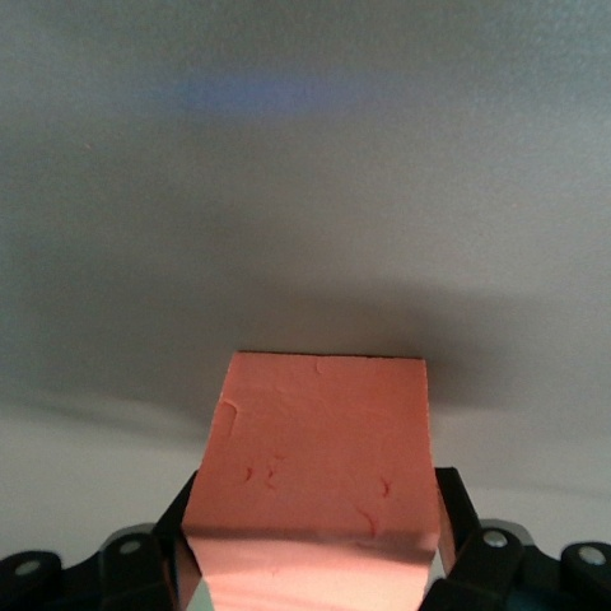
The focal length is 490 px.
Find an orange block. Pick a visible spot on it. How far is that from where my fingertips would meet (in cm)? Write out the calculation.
Where the fingertips would meet: pixel (327, 486), depth ≈ 16.4 cm
Orange block: pixel (312, 514), depth ≈ 11.7 cm
Ahead = object depth − fingertip depth = 11.7 − 16.4 = -4.7 cm
Right of the fingertips ≈ 0.0 cm
Down from the fingertips ≈ -1.0 cm
Total distance = √(ahead² + right² + down²) = √((-4.7)² + 0.0² + (-1.0)²) = 4.8 cm
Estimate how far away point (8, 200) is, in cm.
13.2
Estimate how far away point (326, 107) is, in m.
0.113
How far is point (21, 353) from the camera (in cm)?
17.0
